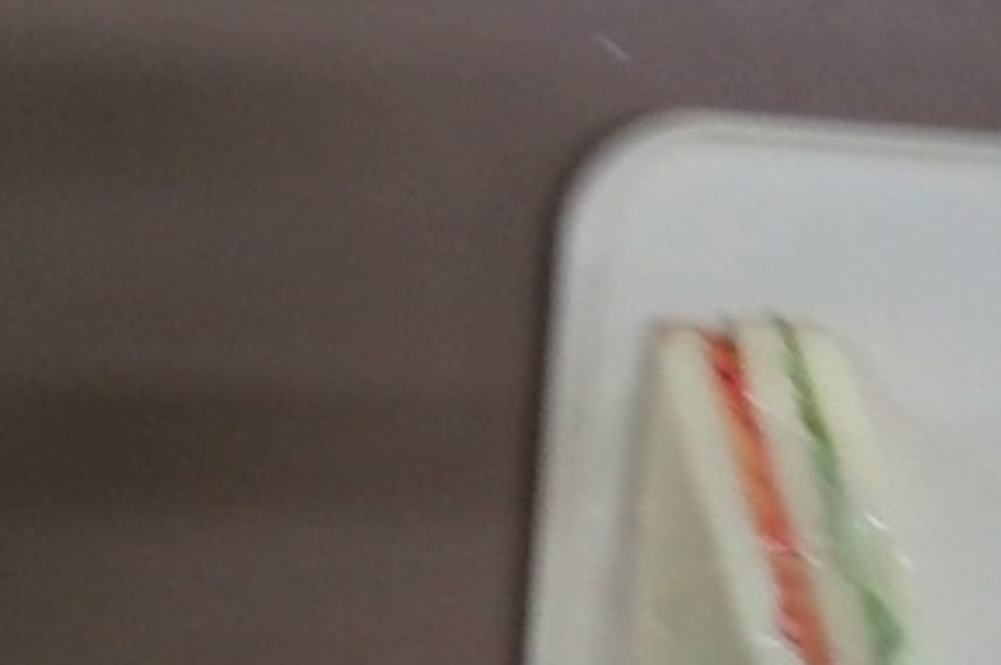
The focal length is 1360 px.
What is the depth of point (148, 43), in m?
0.328
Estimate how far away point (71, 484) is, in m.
0.349
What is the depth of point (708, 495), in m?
0.365
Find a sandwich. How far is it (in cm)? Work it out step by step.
Location: (750, 582)
Edge pixels: (621, 651), (911, 651)
Apparent span = 911 - 621 = 290 px
Actual span ≈ 8.2 cm
Distance from the camera = focal length * actual span / apparent span = 1360 * 8.2 / 290 = 38.5 cm
